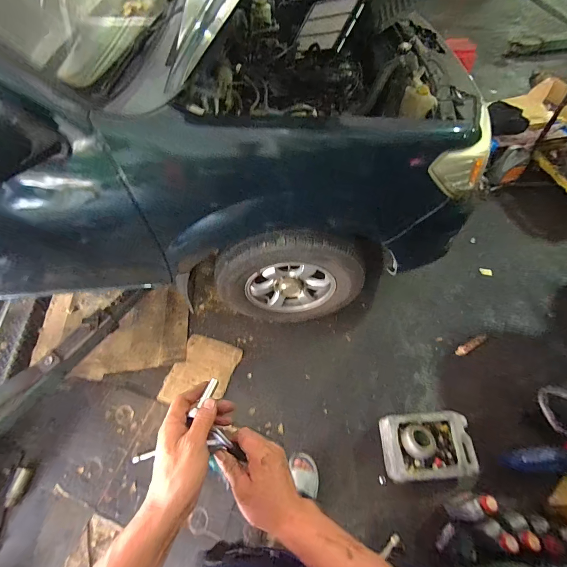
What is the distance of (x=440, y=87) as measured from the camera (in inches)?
42.97

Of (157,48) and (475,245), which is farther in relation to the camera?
(475,245)

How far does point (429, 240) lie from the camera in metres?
1.340

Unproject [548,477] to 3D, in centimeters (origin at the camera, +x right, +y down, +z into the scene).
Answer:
(105.8, 77.4, 126.1)

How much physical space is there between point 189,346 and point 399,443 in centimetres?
110.5

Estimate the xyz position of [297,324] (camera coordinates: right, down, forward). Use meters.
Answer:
(0.080, 0.228, 1.736)

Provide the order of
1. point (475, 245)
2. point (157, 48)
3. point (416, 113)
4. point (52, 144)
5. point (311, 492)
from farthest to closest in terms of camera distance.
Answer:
1. point (475, 245)
2. point (311, 492)
3. point (416, 113)
4. point (157, 48)
5. point (52, 144)

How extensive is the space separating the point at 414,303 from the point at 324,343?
55.2 cm

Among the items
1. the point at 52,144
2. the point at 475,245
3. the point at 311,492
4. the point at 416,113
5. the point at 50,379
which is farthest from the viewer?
the point at 475,245

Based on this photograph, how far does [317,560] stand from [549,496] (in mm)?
1418

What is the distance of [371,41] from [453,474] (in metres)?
1.810

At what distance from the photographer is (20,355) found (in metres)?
1.714

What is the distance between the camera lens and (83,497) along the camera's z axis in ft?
4.477

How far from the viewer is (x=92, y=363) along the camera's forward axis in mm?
1629

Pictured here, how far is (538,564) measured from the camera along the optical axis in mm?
985

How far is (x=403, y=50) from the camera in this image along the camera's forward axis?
1.215m

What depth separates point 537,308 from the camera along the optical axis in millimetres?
1757

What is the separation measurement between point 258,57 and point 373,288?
124.8 centimetres

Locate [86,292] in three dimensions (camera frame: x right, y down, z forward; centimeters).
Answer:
(-115.3, 5.5, 184.9)

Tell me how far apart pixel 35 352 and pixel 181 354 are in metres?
0.817

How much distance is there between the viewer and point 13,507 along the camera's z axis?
1.330 m

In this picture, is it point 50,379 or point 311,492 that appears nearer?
point 311,492

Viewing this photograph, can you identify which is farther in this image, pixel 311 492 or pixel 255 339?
pixel 255 339
